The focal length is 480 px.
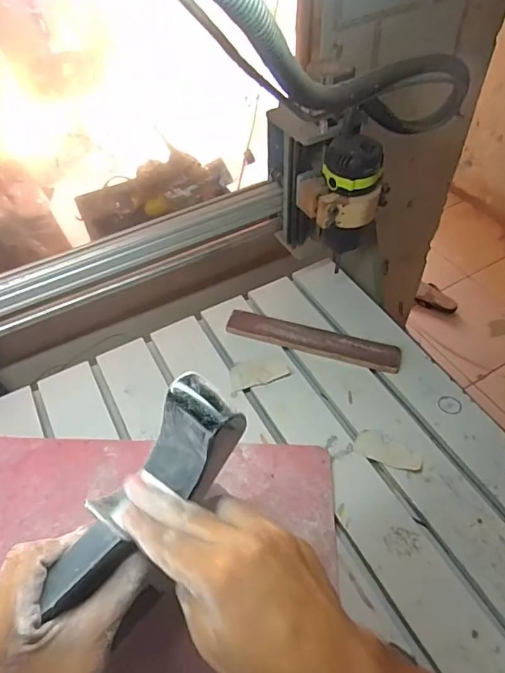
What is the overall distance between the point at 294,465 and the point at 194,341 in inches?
11.60

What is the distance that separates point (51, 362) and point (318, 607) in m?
0.88

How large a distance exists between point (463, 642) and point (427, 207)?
3.740ft

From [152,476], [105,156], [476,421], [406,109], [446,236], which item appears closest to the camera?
[152,476]

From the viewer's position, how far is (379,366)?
2.608 ft

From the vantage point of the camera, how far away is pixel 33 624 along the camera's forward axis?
0.832ft

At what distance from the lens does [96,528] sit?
11.43 inches

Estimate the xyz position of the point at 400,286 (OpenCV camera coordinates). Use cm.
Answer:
(49.6, -16.8, 159.9)

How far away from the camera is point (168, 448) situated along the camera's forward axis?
0.31 metres

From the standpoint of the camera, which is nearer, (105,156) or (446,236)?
(446,236)

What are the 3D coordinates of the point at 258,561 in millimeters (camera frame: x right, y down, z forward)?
(3, 123, 260)

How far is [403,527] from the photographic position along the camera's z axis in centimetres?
64.8

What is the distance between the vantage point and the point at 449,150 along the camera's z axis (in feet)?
4.07

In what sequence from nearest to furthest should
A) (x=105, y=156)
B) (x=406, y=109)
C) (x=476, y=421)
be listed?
(x=476, y=421) < (x=406, y=109) < (x=105, y=156)

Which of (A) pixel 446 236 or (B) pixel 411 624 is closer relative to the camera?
(B) pixel 411 624

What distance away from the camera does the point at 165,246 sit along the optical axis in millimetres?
769

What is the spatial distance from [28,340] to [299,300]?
551 mm

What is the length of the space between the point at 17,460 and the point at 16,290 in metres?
0.25

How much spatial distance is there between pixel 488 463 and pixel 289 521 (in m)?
0.30

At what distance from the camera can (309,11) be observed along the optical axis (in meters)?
0.85

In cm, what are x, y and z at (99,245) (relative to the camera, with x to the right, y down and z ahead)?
(-22.8, -13.6, 70.9)

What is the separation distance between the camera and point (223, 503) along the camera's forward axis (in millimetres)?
313

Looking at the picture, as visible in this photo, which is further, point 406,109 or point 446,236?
point 446,236
